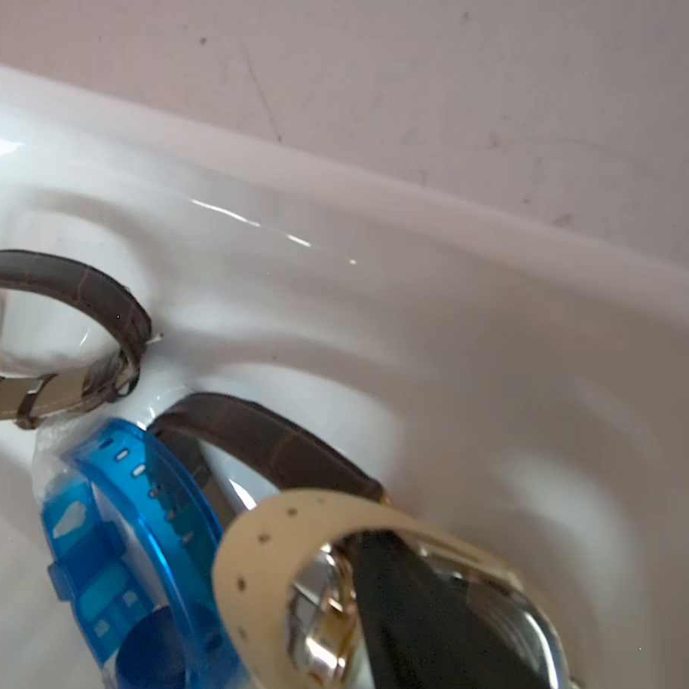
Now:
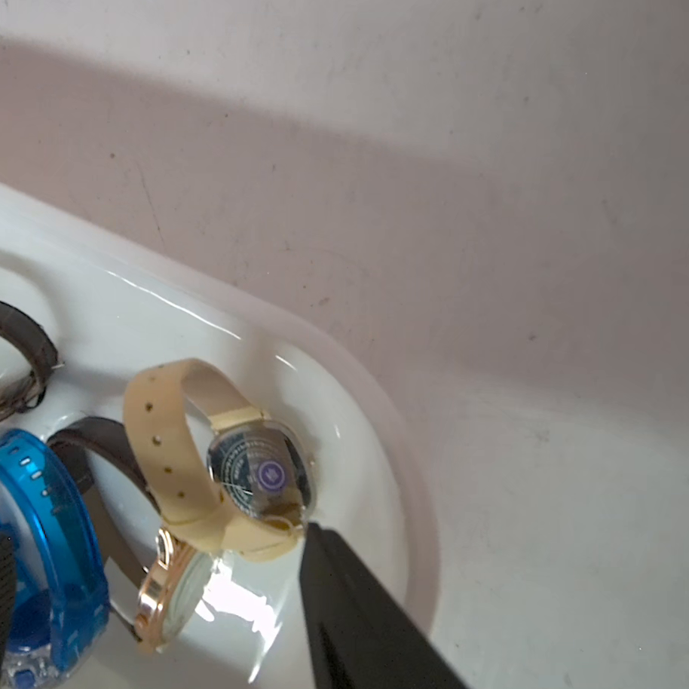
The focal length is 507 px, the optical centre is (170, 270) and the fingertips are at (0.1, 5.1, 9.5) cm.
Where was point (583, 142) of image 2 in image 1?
out of view
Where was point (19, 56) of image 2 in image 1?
out of view
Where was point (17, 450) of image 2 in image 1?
[112, 443]
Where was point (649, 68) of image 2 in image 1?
out of view
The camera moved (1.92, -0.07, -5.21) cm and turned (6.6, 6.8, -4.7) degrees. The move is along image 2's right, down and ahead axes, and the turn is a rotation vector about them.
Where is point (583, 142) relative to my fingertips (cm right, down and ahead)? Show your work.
Same point in image 1: out of view, so can't triangulate
Estimated depth ≈ 14.9 cm
Right of the camera ≈ 12.2 cm
Down from the camera ≈ -3.5 cm
From the fingertips = (right, down, depth) − fingertips = (12.2, -3.5, 14.9) − (0.1, 5.1, 9.5) = (12.1, -8.6, 5.4) cm
Between the fingers? no
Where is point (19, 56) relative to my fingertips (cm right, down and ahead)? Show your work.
Same point in image 1: out of view, so can't triangulate
Estimated depth ≈ 21.1 cm
Right of the camera ≈ -6.3 cm
Down from the camera ≈ -8.3 cm
From the fingertips = (right, down, depth) − fingertips = (-6.3, -8.3, 21.1) − (0.1, 5.1, 9.5) = (-6.4, -13.4, 11.6) cm
Between the fingers? no
